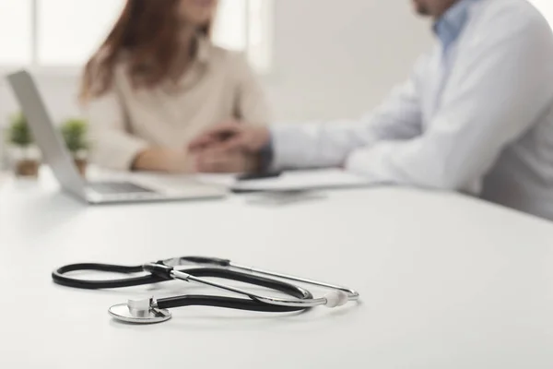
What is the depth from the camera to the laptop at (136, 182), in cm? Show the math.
Opposite edges: (7, 75), (213, 198)
Physical span across the line of sight ≈ 34.0 cm
Apparent span = √((213 - 7)² + (198 - 75)²) = 240 px
Focal length ≈ 1430 px
Distance = focal length · physical span / apparent span = 1430 · 34.0 / 240 = 202.6 cm
